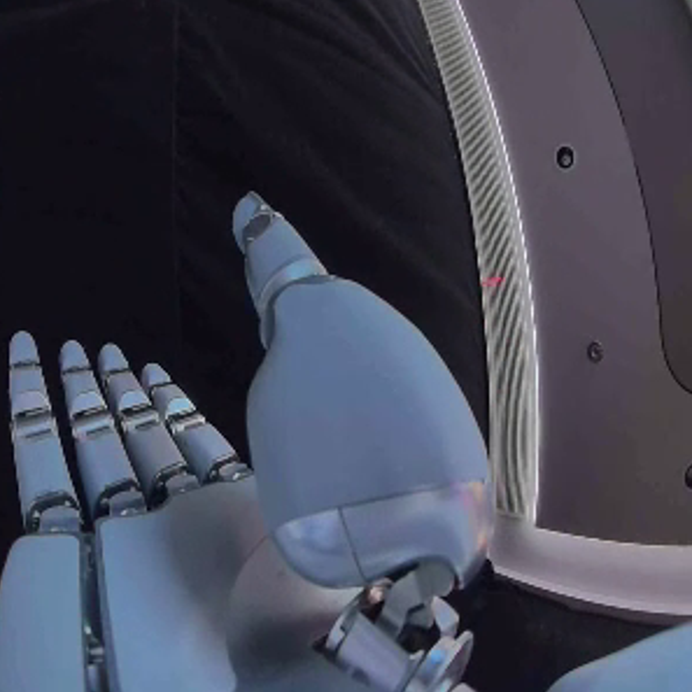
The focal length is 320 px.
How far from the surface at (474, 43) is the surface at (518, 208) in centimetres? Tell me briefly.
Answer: Looks like 64 cm.
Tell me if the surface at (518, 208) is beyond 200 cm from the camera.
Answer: No.
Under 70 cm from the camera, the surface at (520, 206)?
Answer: No.
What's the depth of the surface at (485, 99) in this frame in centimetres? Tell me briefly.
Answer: 115 cm.
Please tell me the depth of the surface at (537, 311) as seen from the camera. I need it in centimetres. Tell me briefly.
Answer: Looks like 110 cm.
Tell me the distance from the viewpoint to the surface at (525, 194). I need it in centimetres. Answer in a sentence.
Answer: I'd estimate 111 cm.
